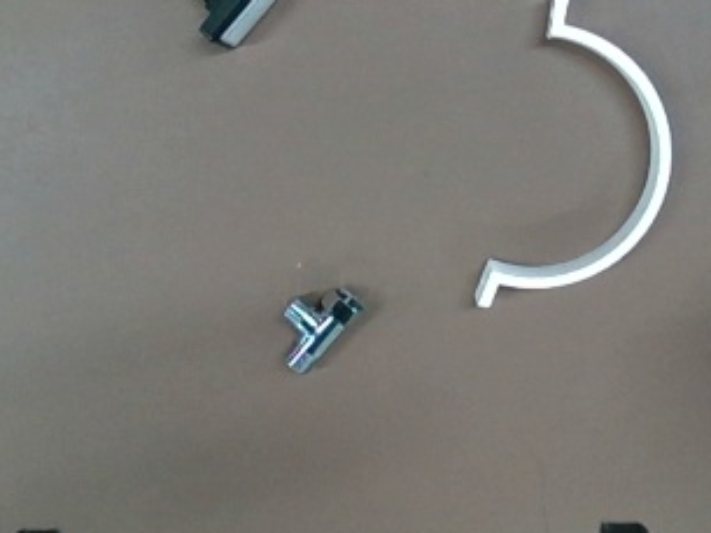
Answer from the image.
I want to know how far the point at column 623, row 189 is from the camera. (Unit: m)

0.547 meters from the camera.

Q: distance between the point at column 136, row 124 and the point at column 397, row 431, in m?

They're about 0.257 meters apart.

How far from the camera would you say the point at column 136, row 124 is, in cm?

It's about 56.8 centimeters away.

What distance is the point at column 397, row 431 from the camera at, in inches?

Roughly 23.3 inches.

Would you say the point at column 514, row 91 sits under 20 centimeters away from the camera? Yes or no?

No

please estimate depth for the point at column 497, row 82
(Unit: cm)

Approximately 54.2 centimeters.

